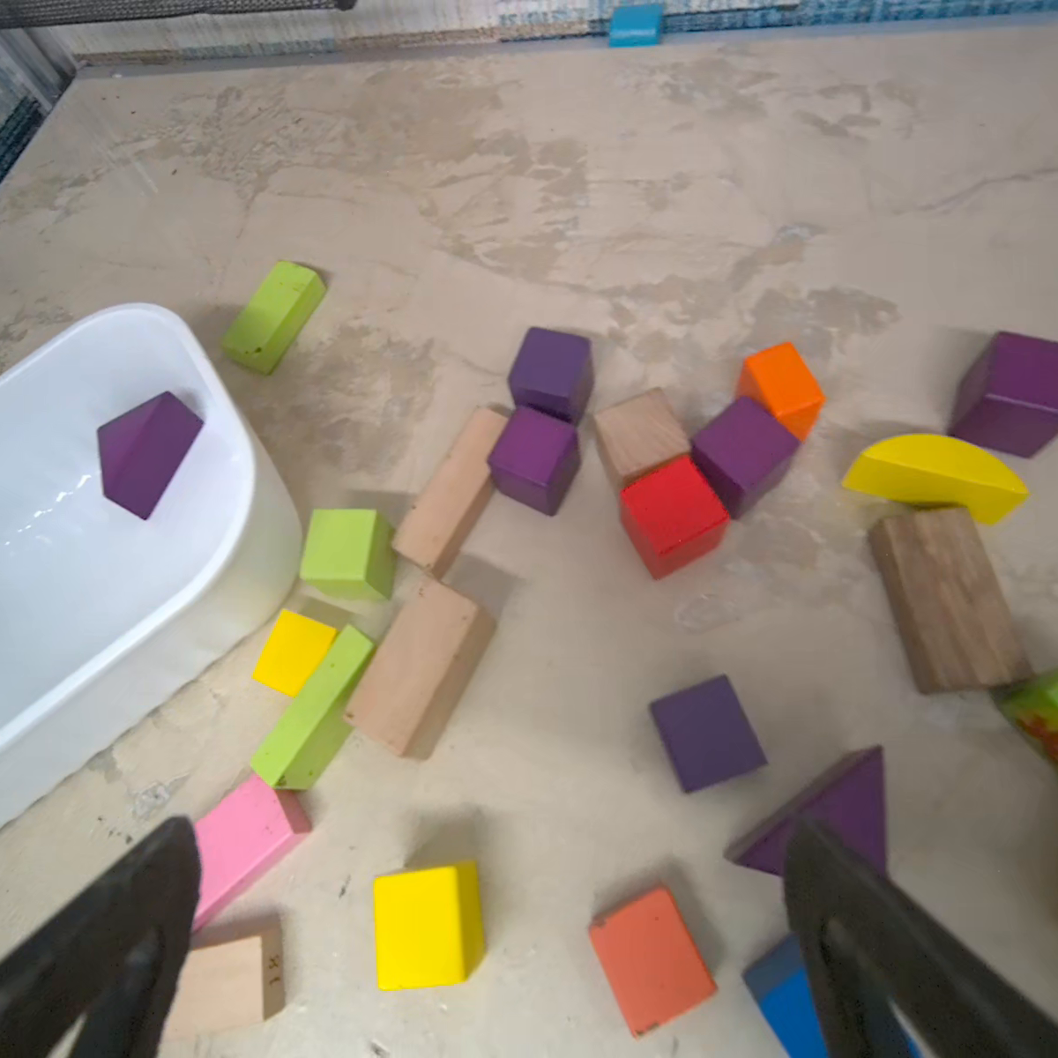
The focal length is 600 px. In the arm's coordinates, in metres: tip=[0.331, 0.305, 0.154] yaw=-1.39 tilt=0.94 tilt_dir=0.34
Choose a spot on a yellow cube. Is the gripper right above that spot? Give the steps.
Yellow cube: pixel (428, 926)
Going straight down, the gripper lands at: (580, 854)
Offset right in the picture ≈ -0.048 m
Offset up in the picture ≈ -0.020 m
Picture right, in the arm's axes = (cos(yaw), sin(yaw)) = (cos(-1.39), sin(-1.39)) = (0.180, -0.984)
Picture up, in the arm's axes = (-sin(yaw), cos(yaw)) = (0.984, 0.180)
Move = offset right × picture right + offset up × picture up = -0.048 × (0.180, -0.984) + (-0.020) × (0.984, 0.180) = (-0.028, 0.044) m
Target = tip + move = (0.331, 0.305) + (-0.028, 0.044) = (0.303, 0.349) m
Distance to move = √((-0.028)² + 0.044²) = 0.052 m
Lined up (within 0.02 m)? 0.052 ≥ 0.02, so no
